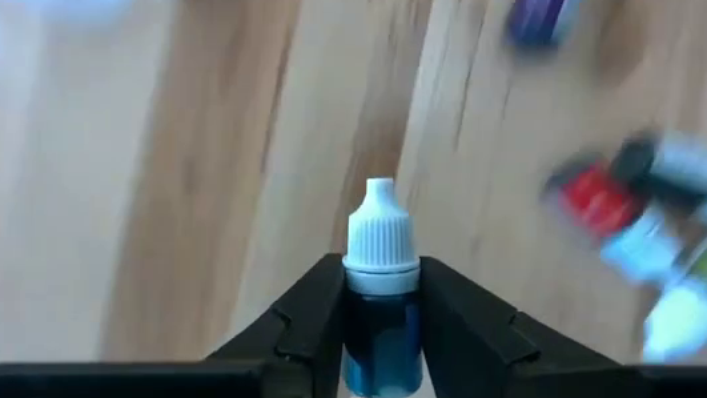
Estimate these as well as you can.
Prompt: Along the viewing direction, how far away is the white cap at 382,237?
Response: 0.093 metres

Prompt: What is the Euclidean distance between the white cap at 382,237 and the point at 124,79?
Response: 0.129 metres

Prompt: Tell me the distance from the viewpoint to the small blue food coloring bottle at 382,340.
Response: 0.092 metres

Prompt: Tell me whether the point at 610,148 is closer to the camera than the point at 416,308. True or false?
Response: False

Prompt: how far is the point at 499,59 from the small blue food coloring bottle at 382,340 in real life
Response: 0.116 metres

